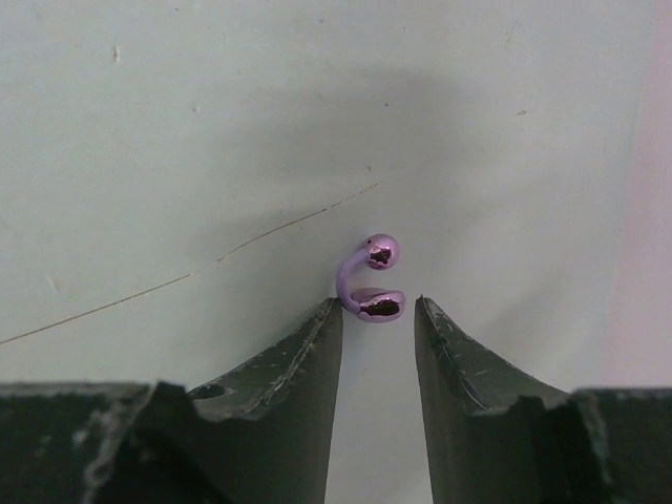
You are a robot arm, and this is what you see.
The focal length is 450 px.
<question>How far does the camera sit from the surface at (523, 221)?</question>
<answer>about 0.243 m</answer>
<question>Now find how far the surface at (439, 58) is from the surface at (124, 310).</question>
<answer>about 0.135 m</answer>
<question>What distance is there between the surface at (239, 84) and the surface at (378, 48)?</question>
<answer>about 0.053 m</answer>
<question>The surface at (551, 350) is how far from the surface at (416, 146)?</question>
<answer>about 0.234 m</answer>
